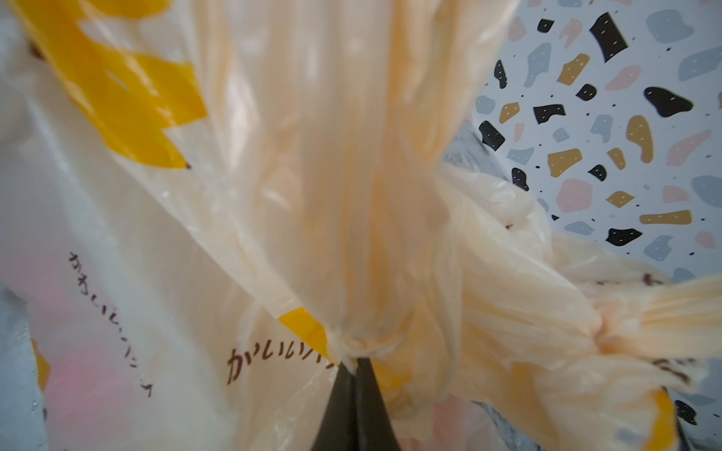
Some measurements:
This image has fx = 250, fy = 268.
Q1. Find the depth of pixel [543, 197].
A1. I'd estimate 488 mm.

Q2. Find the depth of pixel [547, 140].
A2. I'd estimate 449 mm.

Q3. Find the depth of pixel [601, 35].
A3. I'd estimate 353 mm.

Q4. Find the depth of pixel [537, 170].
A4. I'd estimate 478 mm.

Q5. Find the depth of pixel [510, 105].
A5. I'd estimate 469 mm.

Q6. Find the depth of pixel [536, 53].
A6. I'd estimate 414 mm.

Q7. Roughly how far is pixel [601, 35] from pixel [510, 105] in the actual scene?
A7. Straight line: 136 mm.

